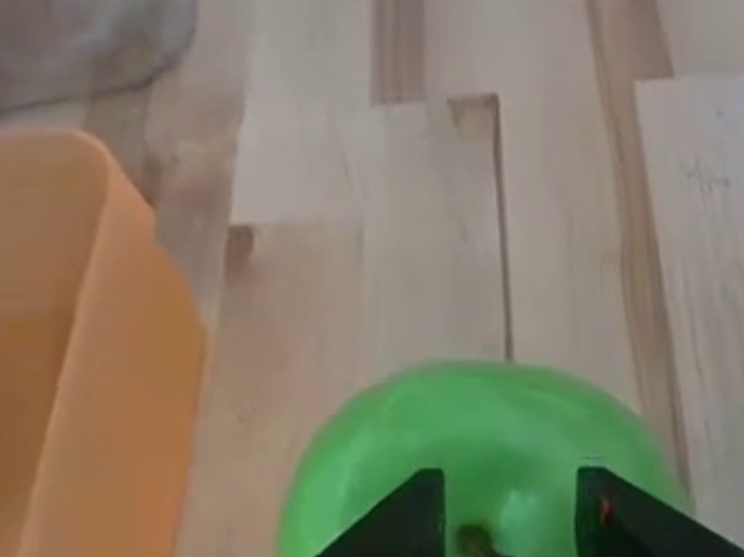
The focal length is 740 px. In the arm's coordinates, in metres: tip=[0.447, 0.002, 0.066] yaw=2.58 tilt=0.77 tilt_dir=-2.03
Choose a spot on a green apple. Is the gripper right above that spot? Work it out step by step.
Green apple: at (510, 426)
Going straight down, the gripper lands at: (516, 506)
Gap right in the picture ≈ 0.000 m
Gap up in the picture ≈ 0.014 m
Picture right, in the arm's axes = (cos(yaw), sin(yaw)) = (cos(2.58), sin(2.58)) = (-0.846, 0.533)
Picture up, in the arm's axes = (-sin(yaw), cos(yaw)) = (-0.533, -0.846)
Move = gap right × picture right + gap up × picture up = 0.000 × (-0.846, 0.533) + 0.014 × (-0.533, -0.846) = (-0.007, -0.012) m
Goal = tip + move = (0.447, 0.002) + (-0.007, -0.012) = (0.440, -0.010) m
Distance to move = √((-0.007)² + (-0.012)²) = 0.014 m
Lined up (within 0.02 m)? 0.014 < 0.02, so yes
